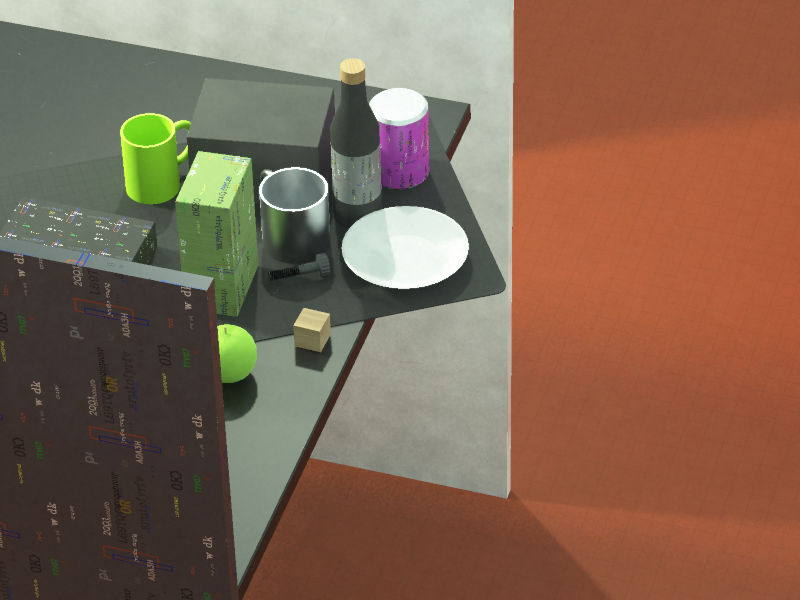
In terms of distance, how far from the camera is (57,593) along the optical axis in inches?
134.49

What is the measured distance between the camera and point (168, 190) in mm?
3877

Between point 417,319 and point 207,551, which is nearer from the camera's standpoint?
point 207,551

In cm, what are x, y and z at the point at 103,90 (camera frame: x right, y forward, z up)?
(-38.9, 406.1, 27.5)

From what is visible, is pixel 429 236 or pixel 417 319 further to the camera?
pixel 417 319

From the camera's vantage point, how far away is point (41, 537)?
11.030 feet

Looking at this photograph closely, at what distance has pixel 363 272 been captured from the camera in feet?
12.308

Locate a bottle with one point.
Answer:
[355, 149]

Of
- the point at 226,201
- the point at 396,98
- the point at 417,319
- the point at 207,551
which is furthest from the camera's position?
the point at 417,319

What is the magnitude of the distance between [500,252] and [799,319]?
79.8 cm

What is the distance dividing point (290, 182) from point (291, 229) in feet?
0.264

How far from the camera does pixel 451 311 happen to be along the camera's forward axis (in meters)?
4.487

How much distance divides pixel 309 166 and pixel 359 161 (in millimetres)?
86

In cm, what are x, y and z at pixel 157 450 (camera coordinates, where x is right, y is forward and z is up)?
(-25.1, 321.3, -15.6)

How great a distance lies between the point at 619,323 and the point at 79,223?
1.422 m

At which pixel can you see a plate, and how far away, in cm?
(405, 247), 380.3 cm

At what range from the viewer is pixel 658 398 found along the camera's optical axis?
486.4 centimetres

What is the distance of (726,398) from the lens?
4862 millimetres

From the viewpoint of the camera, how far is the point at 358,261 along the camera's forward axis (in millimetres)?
3772
